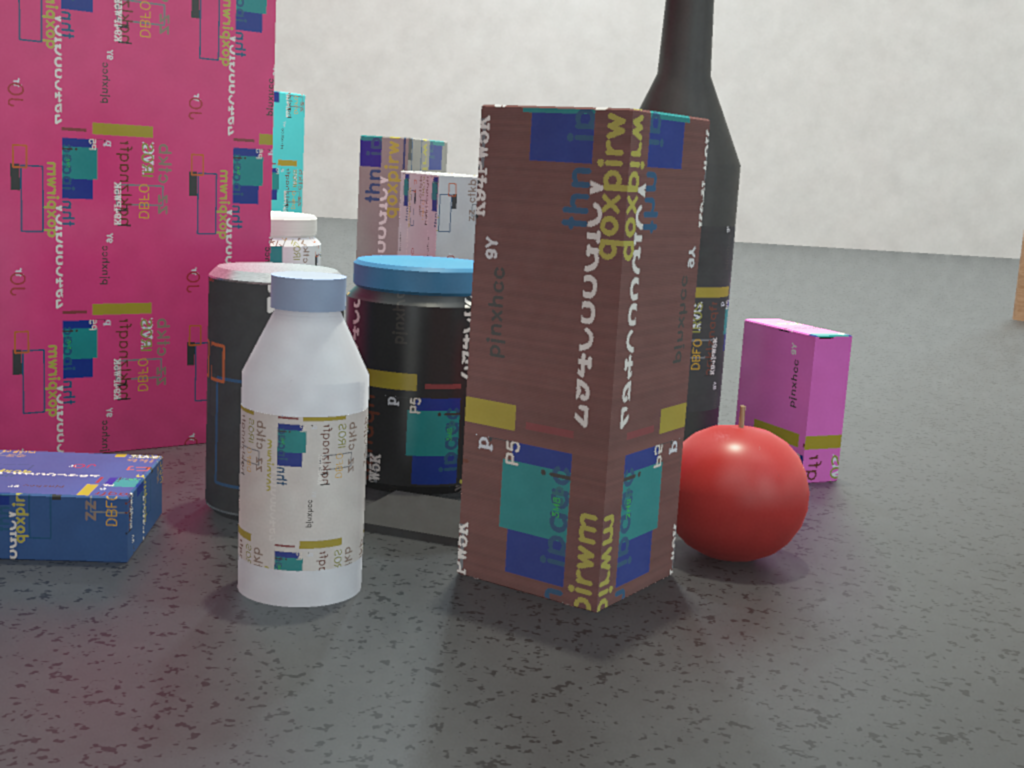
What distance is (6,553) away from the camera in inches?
20.98

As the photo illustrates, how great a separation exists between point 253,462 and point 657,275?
18.0 centimetres

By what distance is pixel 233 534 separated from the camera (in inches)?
23.12

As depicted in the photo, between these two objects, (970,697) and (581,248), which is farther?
(581,248)

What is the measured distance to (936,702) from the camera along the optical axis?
1.451 feet

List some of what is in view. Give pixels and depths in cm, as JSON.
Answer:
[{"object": "box", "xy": [579, 348], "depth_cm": 50.1}, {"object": "tile", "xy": [415, 517], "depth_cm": 61.7}]

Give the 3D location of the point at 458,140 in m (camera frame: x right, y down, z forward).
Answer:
(-0.150, -0.683, 3.498)

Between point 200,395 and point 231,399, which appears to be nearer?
point 231,399

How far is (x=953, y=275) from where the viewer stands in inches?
104.54

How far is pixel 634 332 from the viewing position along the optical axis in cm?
50.2

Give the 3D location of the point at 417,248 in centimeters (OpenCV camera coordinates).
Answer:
(-6.2, -8.9, 82.3)

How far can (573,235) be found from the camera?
0.50 metres

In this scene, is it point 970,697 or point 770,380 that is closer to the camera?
point 970,697

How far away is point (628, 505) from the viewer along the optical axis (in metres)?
0.52

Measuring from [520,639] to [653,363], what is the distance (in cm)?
12.7

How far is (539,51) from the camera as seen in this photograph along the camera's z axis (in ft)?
11.31

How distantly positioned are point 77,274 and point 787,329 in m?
0.42

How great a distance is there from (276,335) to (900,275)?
2265 millimetres
